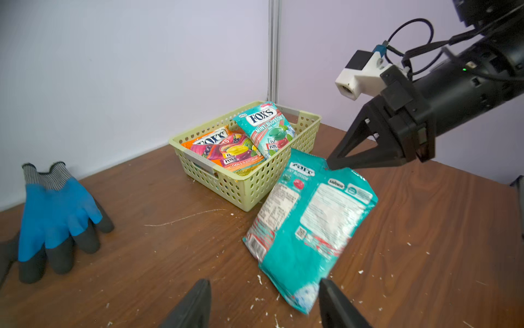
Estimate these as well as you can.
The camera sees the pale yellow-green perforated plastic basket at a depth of 30.7 cm.
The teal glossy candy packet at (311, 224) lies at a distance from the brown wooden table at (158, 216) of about 27.0 cm.
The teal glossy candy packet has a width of 11.8 cm.
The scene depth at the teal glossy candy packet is 23.3 cm.
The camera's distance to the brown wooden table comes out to 33.4 cm.
